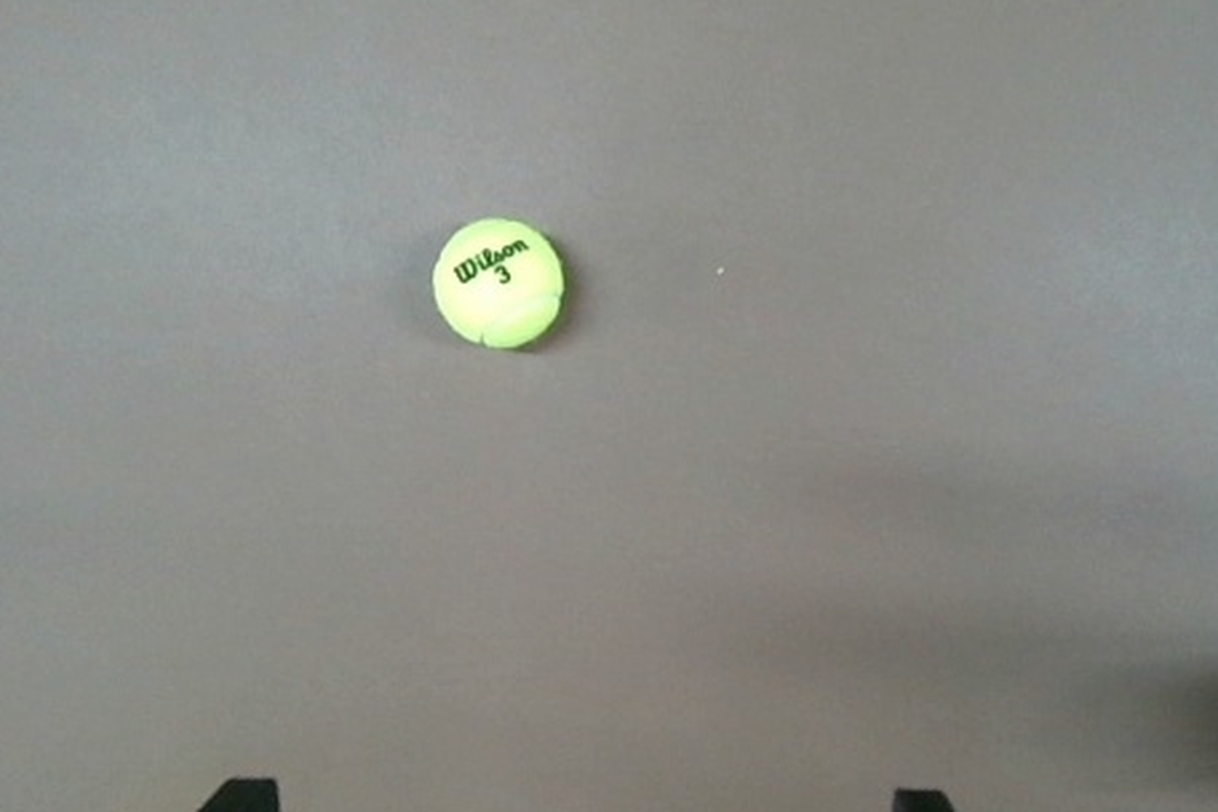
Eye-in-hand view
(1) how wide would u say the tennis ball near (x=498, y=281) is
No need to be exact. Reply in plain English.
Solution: Maybe 7 cm.
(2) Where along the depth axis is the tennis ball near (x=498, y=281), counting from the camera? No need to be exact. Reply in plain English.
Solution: I'd say 54 cm.
